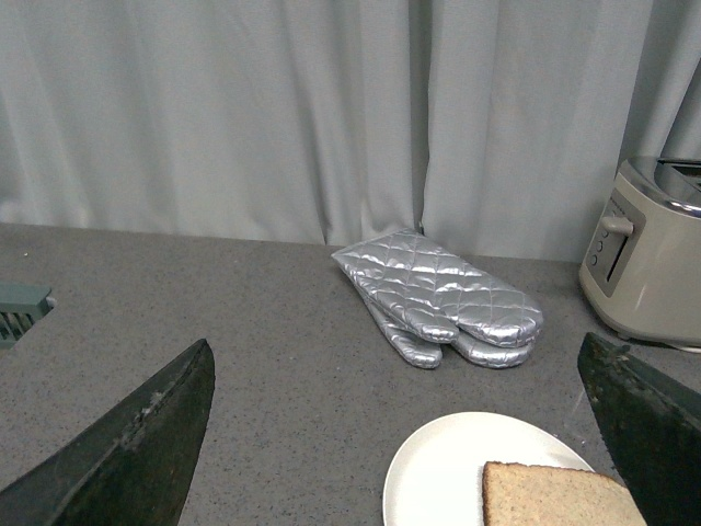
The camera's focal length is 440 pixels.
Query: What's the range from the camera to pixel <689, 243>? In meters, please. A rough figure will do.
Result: It's 0.45 m away.
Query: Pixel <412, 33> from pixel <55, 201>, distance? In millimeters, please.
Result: They're about 620 mm apart.
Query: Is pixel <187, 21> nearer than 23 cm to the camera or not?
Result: No
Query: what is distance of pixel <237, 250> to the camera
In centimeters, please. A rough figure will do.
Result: I'd say 69 cm.
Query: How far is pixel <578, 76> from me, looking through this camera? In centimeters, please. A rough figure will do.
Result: I'd estimate 53 cm.
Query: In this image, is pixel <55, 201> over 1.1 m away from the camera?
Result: No
